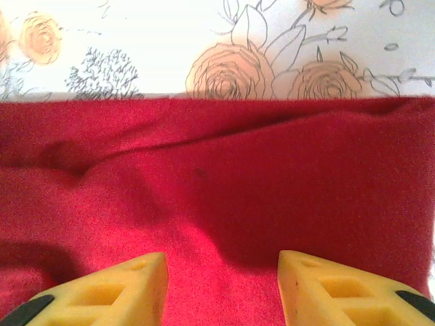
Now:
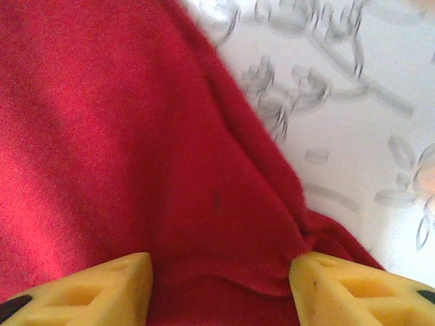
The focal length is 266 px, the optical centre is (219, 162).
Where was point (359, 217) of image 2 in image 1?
out of view
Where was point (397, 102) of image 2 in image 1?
out of view
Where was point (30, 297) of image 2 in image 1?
on the gripper
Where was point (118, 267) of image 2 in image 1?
on the gripper
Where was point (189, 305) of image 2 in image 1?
out of view
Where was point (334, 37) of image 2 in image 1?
out of view
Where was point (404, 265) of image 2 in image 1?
out of view
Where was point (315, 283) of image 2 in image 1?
on the gripper
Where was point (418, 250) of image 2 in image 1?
out of view
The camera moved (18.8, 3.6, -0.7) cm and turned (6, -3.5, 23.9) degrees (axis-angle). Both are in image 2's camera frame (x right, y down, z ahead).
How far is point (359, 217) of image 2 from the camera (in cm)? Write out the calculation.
Same point in image 1: out of view, so can't triangulate
Estimated depth ≈ 8.6 cm
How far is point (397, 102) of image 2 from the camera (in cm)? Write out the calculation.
Same point in image 1: out of view, so can't triangulate
Estimated depth ≈ 7.7 cm
